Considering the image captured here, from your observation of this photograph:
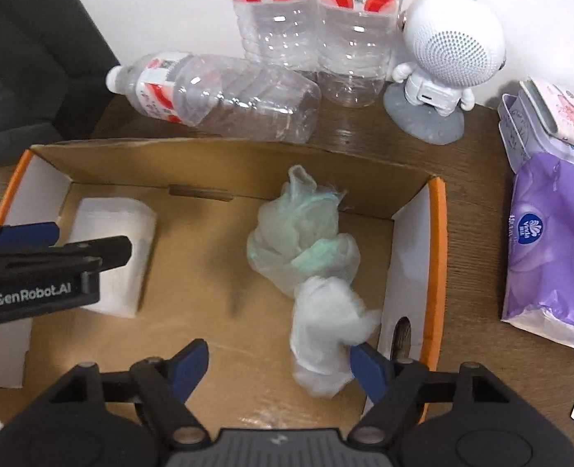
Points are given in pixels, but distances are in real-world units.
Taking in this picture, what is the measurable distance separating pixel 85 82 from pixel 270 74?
210mm

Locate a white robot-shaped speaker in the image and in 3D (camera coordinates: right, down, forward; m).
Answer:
(445, 58), at (0.108, -0.125, 0.167)

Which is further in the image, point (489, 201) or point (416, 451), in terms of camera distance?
point (489, 201)

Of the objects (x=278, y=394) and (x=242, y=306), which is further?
(x=242, y=306)

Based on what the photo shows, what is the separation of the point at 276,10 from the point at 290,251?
0.172m

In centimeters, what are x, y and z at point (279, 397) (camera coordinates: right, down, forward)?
(-0.5, 10.5, 17.8)

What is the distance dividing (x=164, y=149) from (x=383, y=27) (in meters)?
0.171

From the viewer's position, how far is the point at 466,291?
19.5cm

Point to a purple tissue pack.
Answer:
(548, 243)

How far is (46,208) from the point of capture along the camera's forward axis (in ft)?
0.719

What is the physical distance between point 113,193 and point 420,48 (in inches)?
10.67

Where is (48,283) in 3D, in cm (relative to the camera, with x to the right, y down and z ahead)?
(-9.4, 1.6, 9.3)

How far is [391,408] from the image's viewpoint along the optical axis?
0.061 m

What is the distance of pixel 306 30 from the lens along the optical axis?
7.66 inches

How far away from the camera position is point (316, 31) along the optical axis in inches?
7.65

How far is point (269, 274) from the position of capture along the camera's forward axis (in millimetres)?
174

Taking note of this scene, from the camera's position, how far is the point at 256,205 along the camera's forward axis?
8.79 inches

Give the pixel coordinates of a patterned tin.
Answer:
(560, 119)

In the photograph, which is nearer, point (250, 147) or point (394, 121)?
point (250, 147)

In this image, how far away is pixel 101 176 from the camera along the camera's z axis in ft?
0.749
